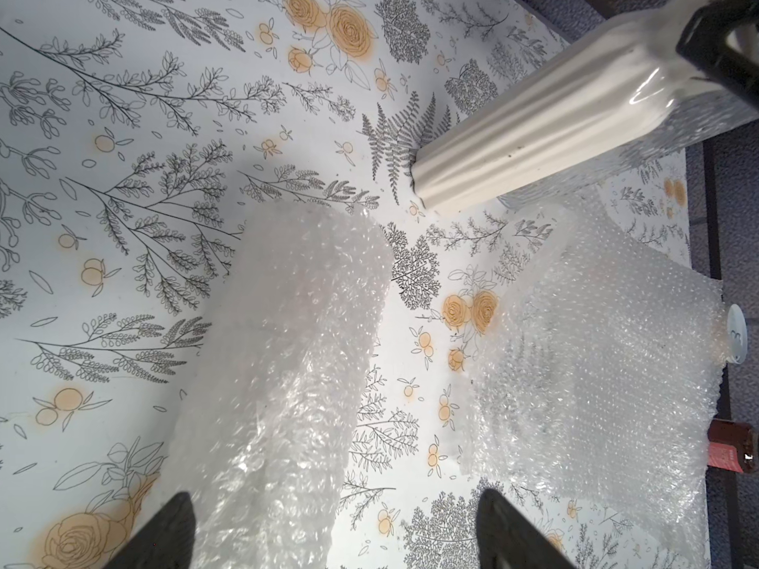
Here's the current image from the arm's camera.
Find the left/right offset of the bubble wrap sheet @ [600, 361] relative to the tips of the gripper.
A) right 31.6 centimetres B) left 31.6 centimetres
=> A
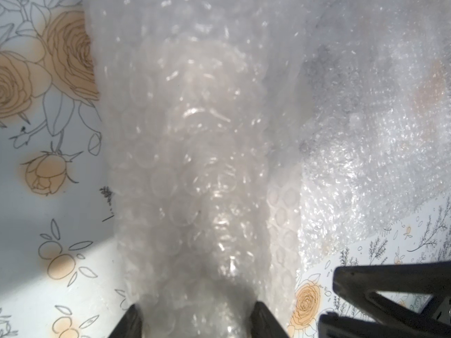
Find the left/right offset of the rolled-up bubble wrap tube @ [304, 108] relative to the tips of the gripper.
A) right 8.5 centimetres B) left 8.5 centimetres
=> A
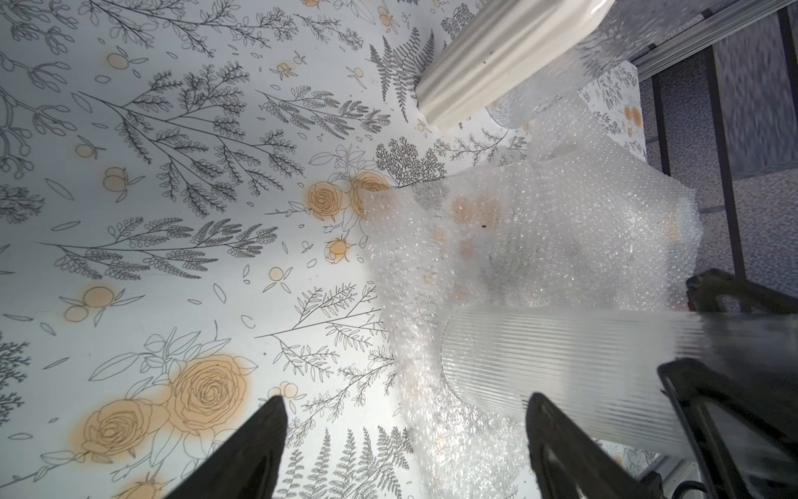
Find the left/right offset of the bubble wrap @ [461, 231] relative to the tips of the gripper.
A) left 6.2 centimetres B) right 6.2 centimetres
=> B
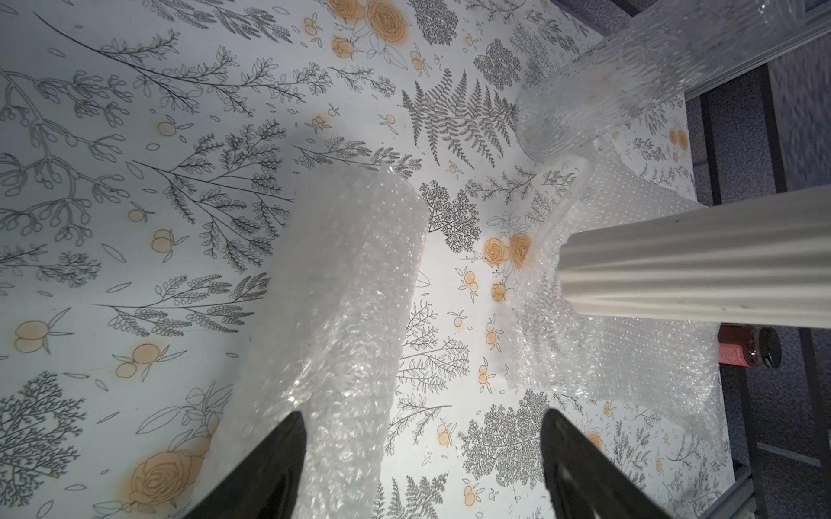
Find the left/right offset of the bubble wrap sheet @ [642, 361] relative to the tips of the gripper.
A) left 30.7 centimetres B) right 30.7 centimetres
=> B
